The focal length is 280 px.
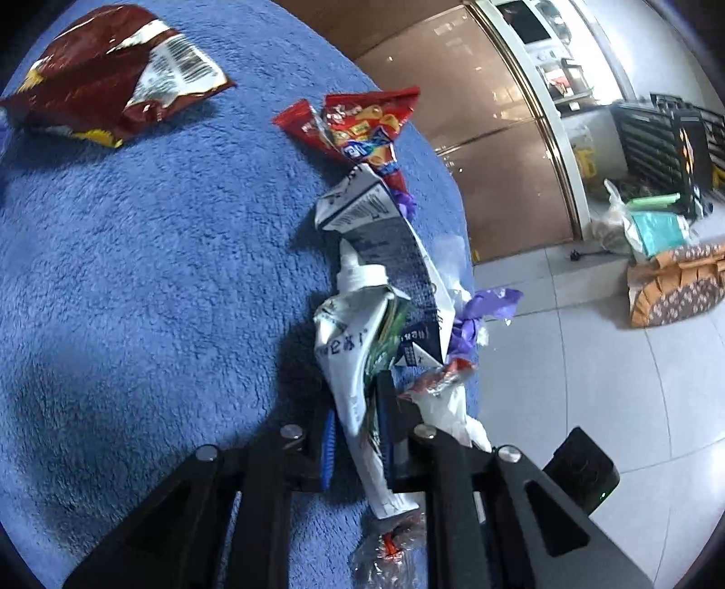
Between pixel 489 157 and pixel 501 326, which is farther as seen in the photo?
pixel 501 326

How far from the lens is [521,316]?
0.878 meters

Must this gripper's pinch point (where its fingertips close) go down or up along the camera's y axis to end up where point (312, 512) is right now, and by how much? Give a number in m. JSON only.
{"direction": "down", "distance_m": 0.076}

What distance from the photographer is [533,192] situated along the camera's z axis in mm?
747

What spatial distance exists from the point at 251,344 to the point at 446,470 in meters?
0.093

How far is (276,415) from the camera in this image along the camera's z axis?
4.64 inches

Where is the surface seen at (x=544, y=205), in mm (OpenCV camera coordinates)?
(636, -341, 754)

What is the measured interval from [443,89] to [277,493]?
3.235ft

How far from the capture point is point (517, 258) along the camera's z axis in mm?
914

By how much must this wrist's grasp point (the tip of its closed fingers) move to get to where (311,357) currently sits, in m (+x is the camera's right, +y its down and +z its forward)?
(-0.024, -0.008, 0.010)

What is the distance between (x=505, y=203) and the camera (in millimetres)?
822

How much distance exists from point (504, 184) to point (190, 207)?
95.7 cm

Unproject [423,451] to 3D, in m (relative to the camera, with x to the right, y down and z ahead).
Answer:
(0.019, 0.043, 0.073)

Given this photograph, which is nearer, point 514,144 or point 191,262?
point 191,262

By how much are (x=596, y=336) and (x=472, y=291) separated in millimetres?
615

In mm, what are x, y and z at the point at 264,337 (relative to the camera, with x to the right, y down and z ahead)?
(-43, 15, 122)

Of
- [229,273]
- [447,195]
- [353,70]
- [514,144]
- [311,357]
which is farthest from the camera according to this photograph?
[514,144]

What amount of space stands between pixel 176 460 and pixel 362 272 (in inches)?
4.49

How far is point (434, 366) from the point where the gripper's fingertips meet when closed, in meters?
0.063

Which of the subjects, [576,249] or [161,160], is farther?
[576,249]

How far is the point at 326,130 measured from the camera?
0.477 ft

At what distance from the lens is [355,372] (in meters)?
0.104

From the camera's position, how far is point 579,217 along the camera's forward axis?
70.2cm

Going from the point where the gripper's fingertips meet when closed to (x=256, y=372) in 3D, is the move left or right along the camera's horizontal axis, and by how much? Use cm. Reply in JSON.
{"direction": "left", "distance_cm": 4.5}

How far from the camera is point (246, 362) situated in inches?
4.38

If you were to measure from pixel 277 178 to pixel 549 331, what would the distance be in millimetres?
918

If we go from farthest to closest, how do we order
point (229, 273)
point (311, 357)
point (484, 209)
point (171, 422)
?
point (484, 209) → point (311, 357) → point (229, 273) → point (171, 422)
